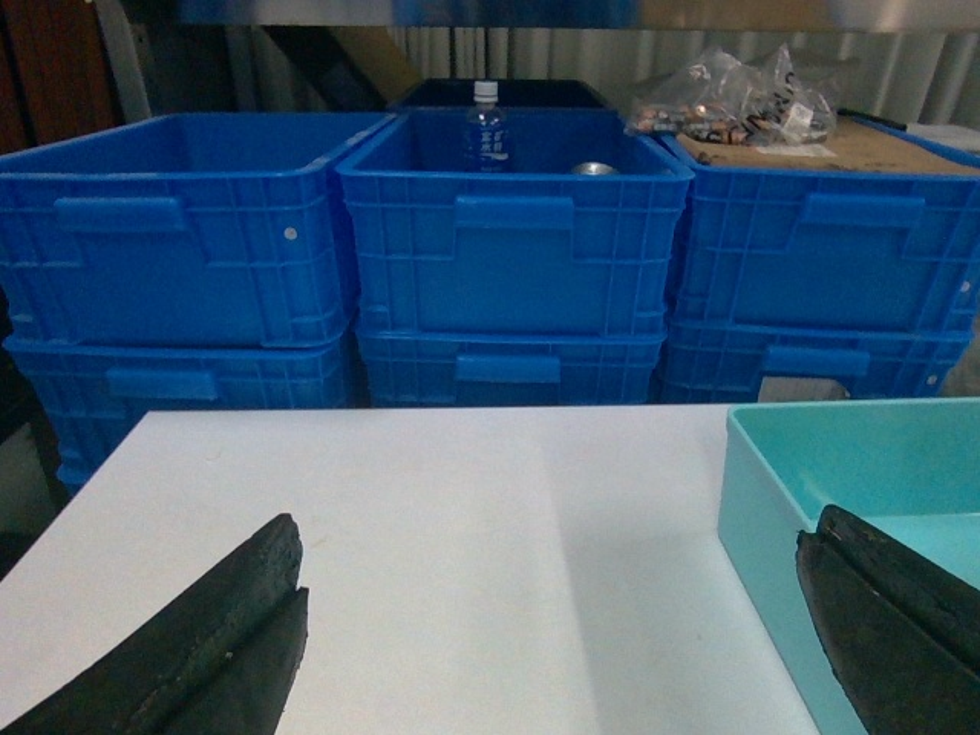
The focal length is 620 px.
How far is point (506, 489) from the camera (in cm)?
49.5
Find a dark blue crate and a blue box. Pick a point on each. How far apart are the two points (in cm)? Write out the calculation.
Dark blue crate: pixel (784, 248), depth ≈ 60.1 cm
Blue box: pixel (539, 248), depth ≈ 56.7 cm
Gap across the image ≈ 24.0 cm
Depth gap = 60.1 − 56.7 = 3.4 cm
Distance = √(gap across the image² + depth gap²) = √(24.0² + 3.4²) = 24.2 cm
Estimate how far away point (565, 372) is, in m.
0.631
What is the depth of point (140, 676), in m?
0.066
